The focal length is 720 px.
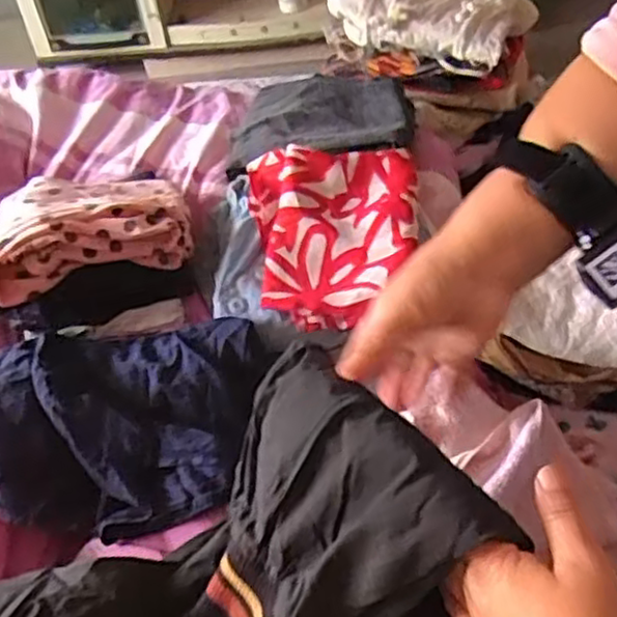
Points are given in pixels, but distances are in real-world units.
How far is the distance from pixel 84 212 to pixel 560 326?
1.592 feet

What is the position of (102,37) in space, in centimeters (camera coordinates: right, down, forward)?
(-63.9, -84.0, 219.6)

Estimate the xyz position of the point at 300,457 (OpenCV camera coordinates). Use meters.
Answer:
(-0.004, 0.081, 0.404)

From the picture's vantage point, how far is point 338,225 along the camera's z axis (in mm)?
749

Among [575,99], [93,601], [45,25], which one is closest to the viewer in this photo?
[575,99]

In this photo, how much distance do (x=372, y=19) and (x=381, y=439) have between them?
717 millimetres

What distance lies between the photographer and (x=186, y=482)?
1.982ft

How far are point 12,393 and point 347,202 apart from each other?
375 millimetres

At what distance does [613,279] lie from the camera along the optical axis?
0.394 m

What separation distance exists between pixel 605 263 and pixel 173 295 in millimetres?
521

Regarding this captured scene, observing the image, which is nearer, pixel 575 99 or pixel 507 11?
pixel 575 99

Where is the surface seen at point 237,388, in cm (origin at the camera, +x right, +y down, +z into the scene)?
(-6.3, 7.1, 66.1)

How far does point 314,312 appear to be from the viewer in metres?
0.695

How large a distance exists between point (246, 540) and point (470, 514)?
0.139m

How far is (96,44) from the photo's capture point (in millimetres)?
2174

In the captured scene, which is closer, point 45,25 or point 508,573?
point 508,573

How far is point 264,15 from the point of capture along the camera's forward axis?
7.204 feet

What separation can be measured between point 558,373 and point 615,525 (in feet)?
0.475

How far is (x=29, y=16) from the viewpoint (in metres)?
2.141

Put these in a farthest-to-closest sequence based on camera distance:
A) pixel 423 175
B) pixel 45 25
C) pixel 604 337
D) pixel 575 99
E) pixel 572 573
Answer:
1. pixel 45 25
2. pixel 423 175
3. pixel 604 337
4. pixel 575 99
5. pixel 572 573

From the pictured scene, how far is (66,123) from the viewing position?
1055mm

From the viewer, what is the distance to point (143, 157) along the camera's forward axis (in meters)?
0.975

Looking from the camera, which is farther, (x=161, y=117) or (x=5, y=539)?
(x=161, y=117)
